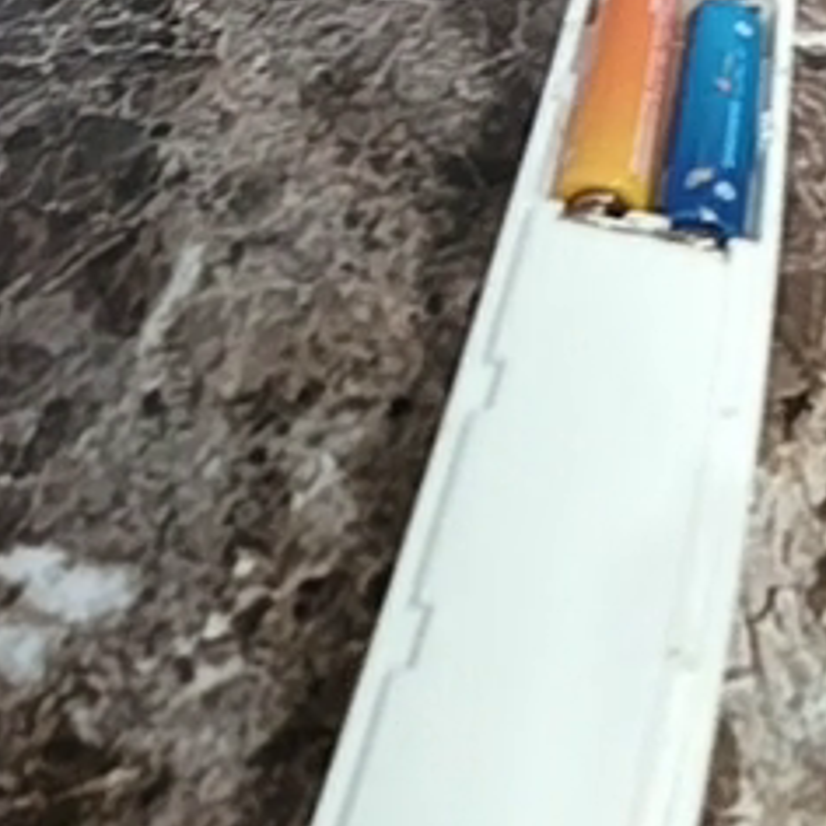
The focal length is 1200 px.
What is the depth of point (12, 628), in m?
0.12
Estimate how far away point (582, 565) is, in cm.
10.1
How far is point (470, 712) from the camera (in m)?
0.09
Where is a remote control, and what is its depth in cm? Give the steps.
Location: (565, 600)
Endpoints: (416, 512), (738, 595)
Size in the image = sqrt((738 - 416)**2 + (595 - 512)**2) = 333 px
Real size ~ 2.9 cm
Depth = focal length * real size / size in the image = 1200 * 2.9 / 333 = 10.5 cm
